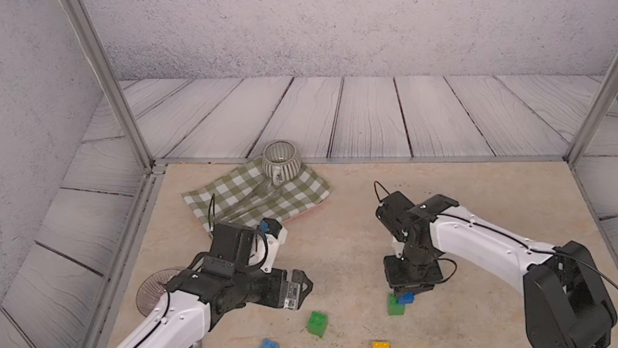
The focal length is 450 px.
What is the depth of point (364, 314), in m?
0.944
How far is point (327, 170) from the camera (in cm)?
121.9
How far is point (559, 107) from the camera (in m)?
1.156
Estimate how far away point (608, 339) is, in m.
0.555
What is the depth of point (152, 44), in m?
1.012
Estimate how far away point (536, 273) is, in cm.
52.7
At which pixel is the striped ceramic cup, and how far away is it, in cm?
(281, 163), 113.1 cm
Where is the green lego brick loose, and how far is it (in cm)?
(317, 322), 90.0 cm
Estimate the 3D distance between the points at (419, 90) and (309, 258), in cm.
49.1
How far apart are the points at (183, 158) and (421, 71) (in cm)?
68.9
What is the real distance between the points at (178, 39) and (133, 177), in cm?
42.4
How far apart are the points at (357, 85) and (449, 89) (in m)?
0.228
